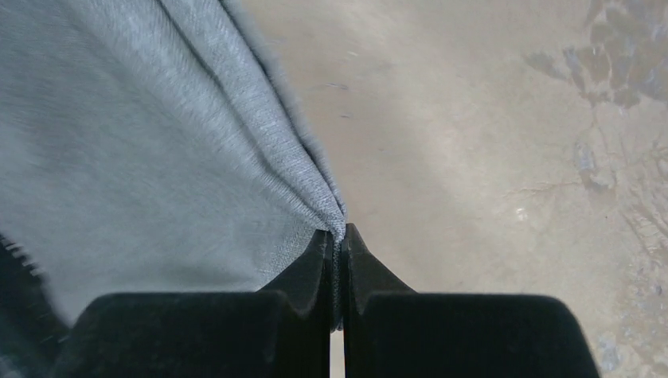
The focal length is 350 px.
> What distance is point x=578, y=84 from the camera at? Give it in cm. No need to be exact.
Close to 25 cm.
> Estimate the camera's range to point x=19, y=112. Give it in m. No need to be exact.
The camera is 0.23 m from point x=19, y=112.
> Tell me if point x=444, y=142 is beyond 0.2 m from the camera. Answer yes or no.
Yes
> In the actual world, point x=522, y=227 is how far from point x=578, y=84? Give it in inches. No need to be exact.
My estimate is 5 in.
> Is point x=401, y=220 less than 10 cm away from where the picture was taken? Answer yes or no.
No
